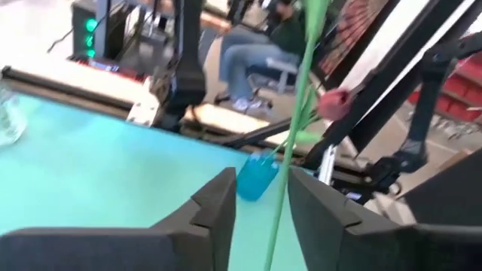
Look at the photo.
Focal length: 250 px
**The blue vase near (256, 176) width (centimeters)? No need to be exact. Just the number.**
6

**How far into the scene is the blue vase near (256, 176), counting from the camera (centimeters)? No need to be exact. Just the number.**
47

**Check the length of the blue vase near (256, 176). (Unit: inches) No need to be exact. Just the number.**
4

